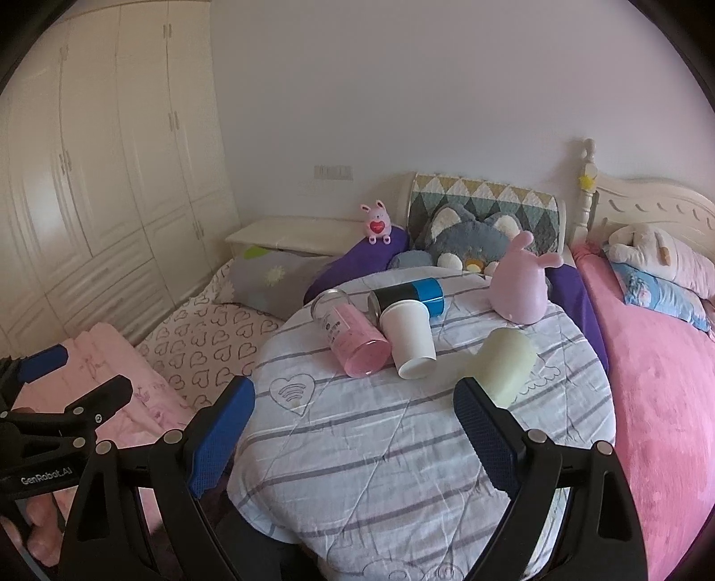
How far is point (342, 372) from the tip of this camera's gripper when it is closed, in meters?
0.253

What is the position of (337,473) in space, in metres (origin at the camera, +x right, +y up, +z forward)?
(-0.016, -0.179, 0.256)

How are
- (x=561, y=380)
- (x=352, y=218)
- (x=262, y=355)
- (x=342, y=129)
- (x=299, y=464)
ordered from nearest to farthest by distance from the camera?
1. (x=299, y=464)
2. (x=561, y=380)
3. (x=262, y=355)
4. (x=342, y=129)
5. (x=352, y=218)

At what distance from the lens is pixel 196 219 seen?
1.675 meters

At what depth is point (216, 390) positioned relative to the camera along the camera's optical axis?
2.871ft

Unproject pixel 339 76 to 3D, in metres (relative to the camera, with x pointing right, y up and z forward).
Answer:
(-0.066, 1.203, 1.072)

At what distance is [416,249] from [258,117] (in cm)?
135.6

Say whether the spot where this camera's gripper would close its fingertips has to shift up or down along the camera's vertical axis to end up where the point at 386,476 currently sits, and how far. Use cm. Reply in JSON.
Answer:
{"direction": "down", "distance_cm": 14.2}

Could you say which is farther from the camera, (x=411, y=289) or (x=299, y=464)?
(x=411, y=289)

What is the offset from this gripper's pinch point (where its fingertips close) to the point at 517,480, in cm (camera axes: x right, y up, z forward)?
(4.6, -1.3, -7.3)

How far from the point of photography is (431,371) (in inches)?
13.80

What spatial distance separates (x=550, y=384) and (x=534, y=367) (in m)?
0.038

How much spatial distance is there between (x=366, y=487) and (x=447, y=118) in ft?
4.420

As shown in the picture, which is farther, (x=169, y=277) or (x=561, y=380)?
(x=169, y=277)

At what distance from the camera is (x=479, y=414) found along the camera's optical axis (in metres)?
0.085

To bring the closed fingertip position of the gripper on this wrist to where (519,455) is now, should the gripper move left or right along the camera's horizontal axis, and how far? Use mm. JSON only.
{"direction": "right", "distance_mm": 48}

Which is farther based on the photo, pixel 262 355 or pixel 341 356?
pixel 262 355

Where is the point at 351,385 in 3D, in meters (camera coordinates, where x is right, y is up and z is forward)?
(-0.002, -0.104, 0.356)

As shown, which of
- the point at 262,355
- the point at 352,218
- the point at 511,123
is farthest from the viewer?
the point at 352,218

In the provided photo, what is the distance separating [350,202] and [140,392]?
1.389m

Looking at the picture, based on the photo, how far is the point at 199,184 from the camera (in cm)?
161.2

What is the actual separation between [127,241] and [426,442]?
1.842 meters

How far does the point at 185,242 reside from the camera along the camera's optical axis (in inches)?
64.88

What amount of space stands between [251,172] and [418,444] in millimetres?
1977

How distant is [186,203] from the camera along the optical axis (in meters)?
1.565

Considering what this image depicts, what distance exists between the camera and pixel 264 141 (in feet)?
4.961

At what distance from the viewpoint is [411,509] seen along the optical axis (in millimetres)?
215
